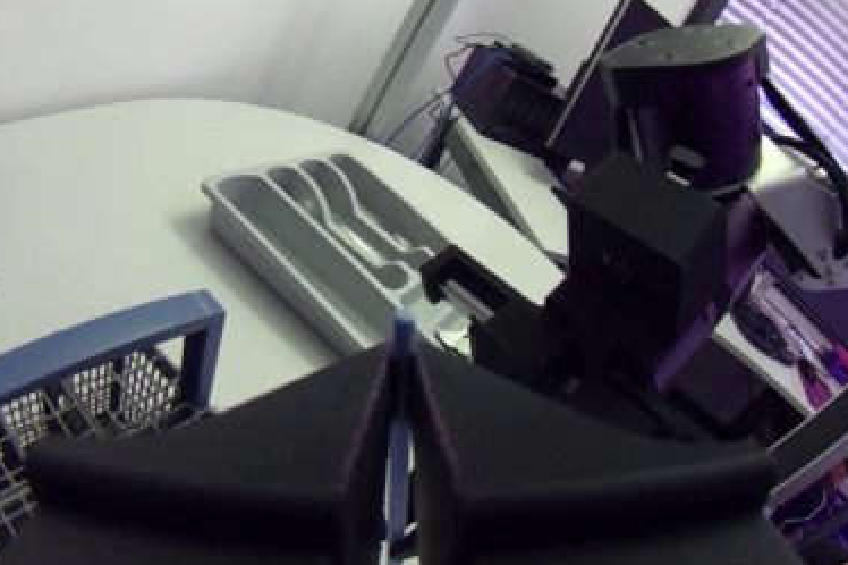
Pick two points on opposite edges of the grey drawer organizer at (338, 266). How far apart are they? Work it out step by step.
Real size: about 29.5 cm
Edge pixels: (259, 168), (436, 337)
Size in pixels = sqrt((436 - 259)^2 + (337 - 168)^2) = 245 px
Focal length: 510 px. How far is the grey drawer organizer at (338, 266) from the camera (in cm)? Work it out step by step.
Depth = focal length * real size / size in pixels = 510 * 29.5 / 245 = 61.4 cm
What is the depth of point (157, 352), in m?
0.282
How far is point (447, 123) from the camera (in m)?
1.467
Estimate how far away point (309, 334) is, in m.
0.525
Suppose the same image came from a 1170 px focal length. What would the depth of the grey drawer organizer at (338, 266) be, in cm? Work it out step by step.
Depth = focal length * real size / size in pixels = 1170 * 29.5 / 245 = 140.9 cm
